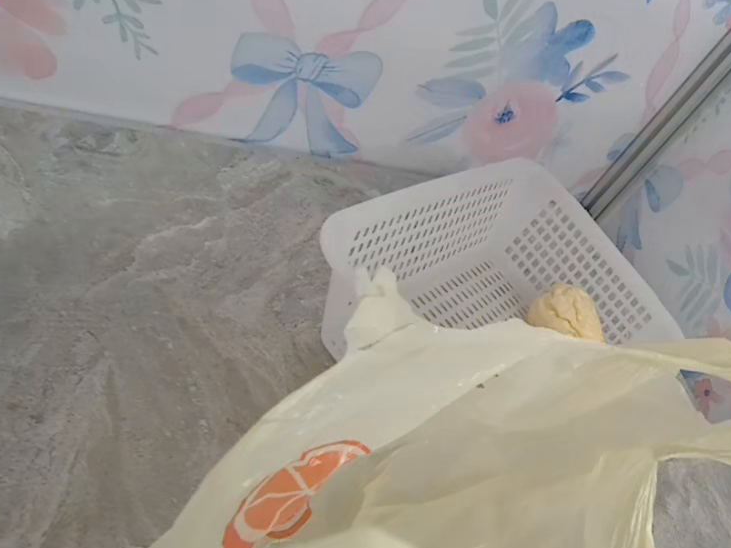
From the camera's point of view, is pixel 517,211 or pixel 111,464 farther away?
=> Pixel 517,211 is further.
For my depth test, please say which of pixel 455,207 and pixel 162,407 is the farther object.
=> Pixel 455,207 is the farther one.
Which object lies further away from the lens, pixel 554,243 or pixel 179,311?
=> Pixel 554,243 is the farther one.
